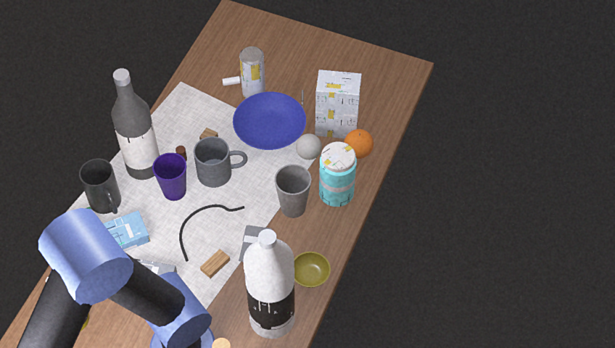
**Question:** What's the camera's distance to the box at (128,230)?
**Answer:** approx. 1.84 meters

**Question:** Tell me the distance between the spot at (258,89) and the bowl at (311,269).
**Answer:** approx. 0.45 meters

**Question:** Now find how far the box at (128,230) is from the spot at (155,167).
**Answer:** approx. 0.14 meters

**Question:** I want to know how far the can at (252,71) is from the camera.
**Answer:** approx. 1.98 meters

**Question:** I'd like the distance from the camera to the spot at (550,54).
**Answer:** approx. 2.98 meters

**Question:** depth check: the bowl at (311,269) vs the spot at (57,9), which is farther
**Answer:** the spot at (57,9)

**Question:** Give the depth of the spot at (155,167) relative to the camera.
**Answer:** approx. 1.87 meters

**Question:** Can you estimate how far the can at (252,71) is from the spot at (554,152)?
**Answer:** approx. 1.17 meters

